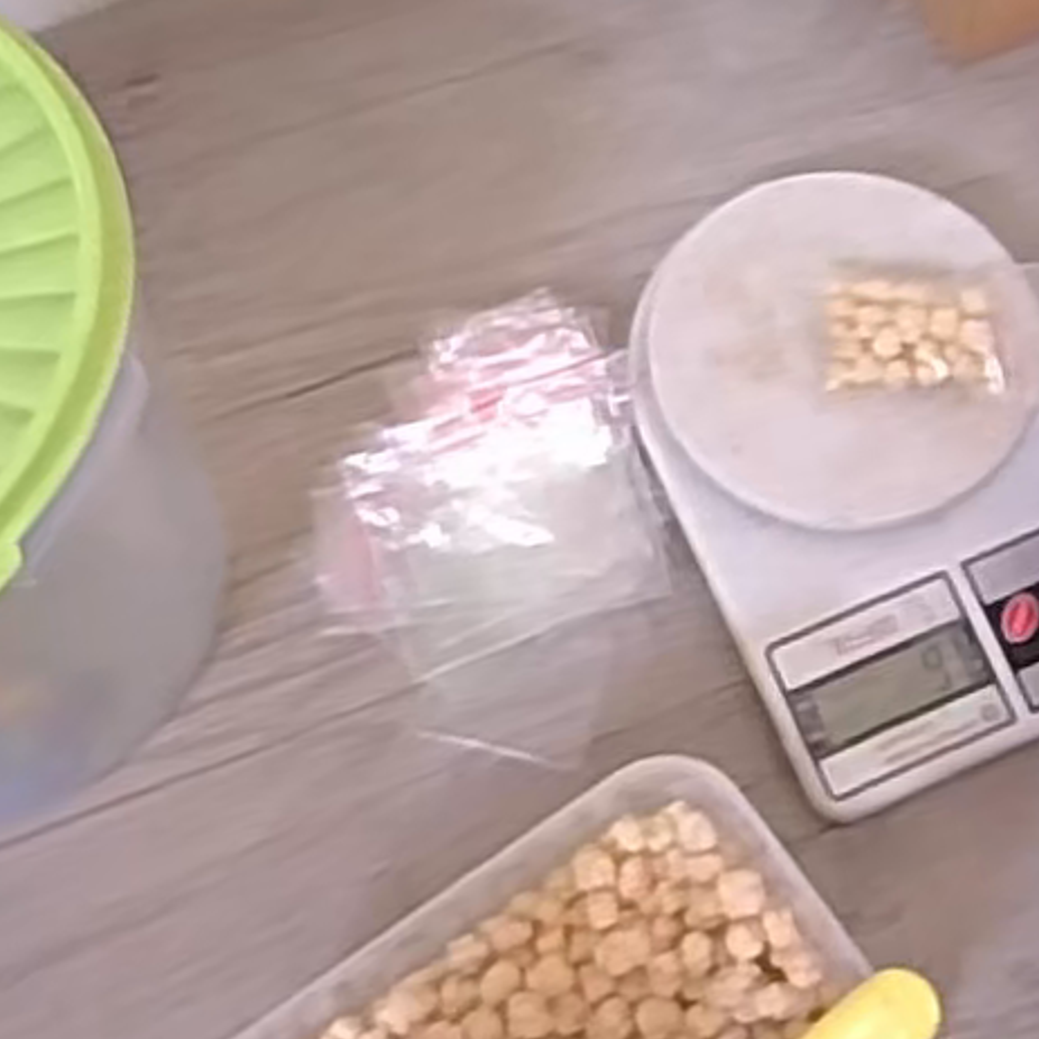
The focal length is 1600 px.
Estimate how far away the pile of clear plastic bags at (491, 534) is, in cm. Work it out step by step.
Endpoints: (532, 295), (532, 769)
True span ≈ 15.7 cm
Span in the image = 769 - 295 = 474 px
Distance = focal length * true span / span in the image = 1600 * 15.7 / 474 = 53.0 cm
